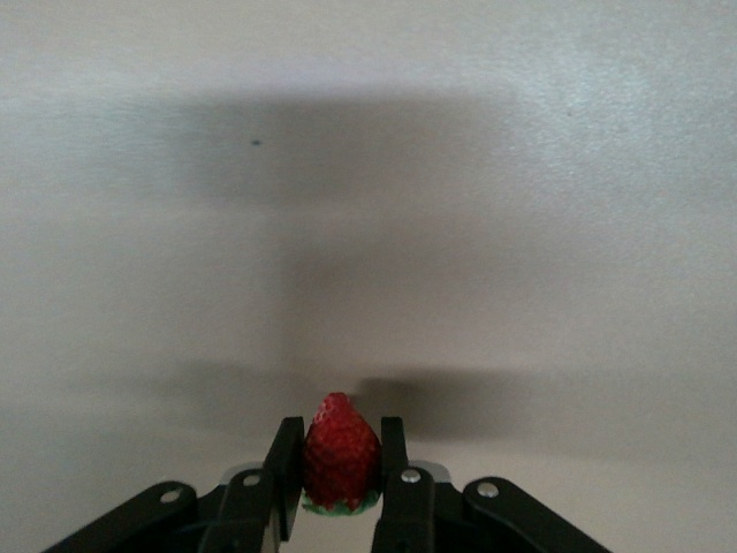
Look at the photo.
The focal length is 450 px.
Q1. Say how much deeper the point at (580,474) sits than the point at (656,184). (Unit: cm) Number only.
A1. 3.4

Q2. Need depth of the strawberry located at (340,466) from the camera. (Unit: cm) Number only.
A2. 14.2

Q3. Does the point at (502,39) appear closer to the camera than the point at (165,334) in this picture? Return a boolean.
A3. True

